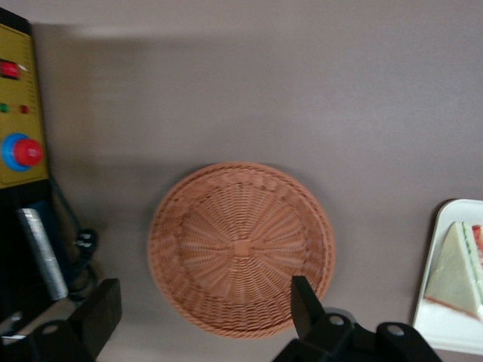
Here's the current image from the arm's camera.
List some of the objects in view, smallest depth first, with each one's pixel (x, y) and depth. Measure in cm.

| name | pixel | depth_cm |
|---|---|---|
| yellow control box | [23, 155] | 43.6 |
| sandwich | [455, 282] | 46.3 |
| round wicker basket | [227, 243] | 49.8 |
| white rectangular plate | [444, 328] | 50.2 |

